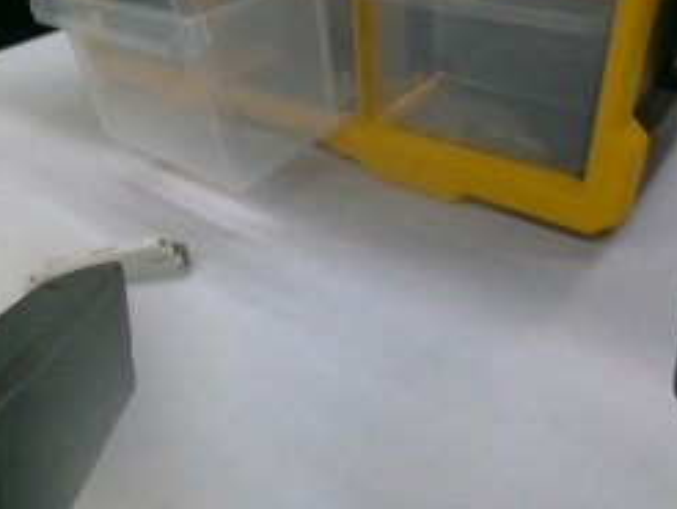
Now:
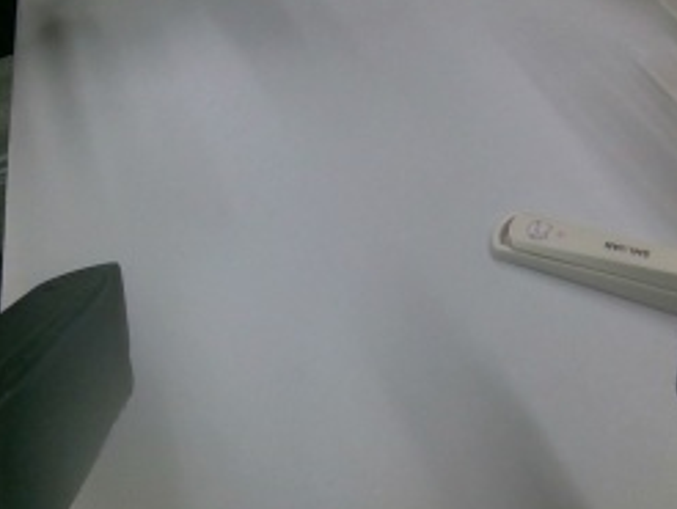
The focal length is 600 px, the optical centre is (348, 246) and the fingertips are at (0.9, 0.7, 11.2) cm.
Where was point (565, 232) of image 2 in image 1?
[66, 258]
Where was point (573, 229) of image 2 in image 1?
[71, 254]
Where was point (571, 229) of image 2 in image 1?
[69, 255]
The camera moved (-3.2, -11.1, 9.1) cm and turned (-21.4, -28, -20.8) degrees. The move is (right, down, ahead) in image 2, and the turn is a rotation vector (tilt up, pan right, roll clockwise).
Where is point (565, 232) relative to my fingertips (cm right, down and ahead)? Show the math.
Match in image 1: (66, 258)
Lens distortion: small
Without the rotation = (66, 258) rotated by (21.4, 28, 20.8) degrees = (420, -15)
Shift in y = -15 − 232 = -247 px
Pixels from centre = -15 − 246 = -261 px
Depth = (focal length × move down − pixels from centre × move ahead) / shift = (600 × (-11.1) − (-261) × 9.1) / (-247) = (-6660 − (-2375.1)) / (-247) = -4284.9 / (-247) = 17.3 cm
Right of the camera = (x − centre x) × depth / focal length = (565 − 348) × 17.3 / 600 = 6.3 cm
Down from the camera = (y − centre y) × depth / focal length = (232 − 246) × 17.3 / 600 = -0.4 cm
From the fingertips = (right, down, depth) − fingertips = (6.3, -0.4, 17.3) − (0.9, 0.7, 11.2) = (5.4, -1.1, 6.1) cm
Between the fingers? no
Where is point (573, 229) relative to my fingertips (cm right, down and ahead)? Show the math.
Match in image 1: (71, 254)
Lens distortion: small
Without the rotation = (71, 254) rotated by (21.4, 28, 20.8) degrees = (426, -18)
Shift in y = -18 − 229 = -247 px
Pixels from centre = -18 − 246 = -264 px
Depth = (focal length × move down − pixels from centre × move ahead) / shift = (600 × (-11.1) − (-264) × 9.1) / (-247) = (-6660 − (-2402.4)) / (-247) = -4257.6 / (-247) = 17.2 cm
Right of the camera = (x − centre x) × depth / focal length = (573 − 348) × 17.2 / 600 = 6.5 cm
Down from the camera = (y − centre y) × depth / focal length = (229 − 246) × 17.2 / 600 = -0.5 cm
From the fingertips = (right, down, depth) − fingertips = (6.5, -0.5, 17.2) − (0.9, 0.7, 11.2) = (5.6, -1.2, 6.0) cm
Between the fingers? no
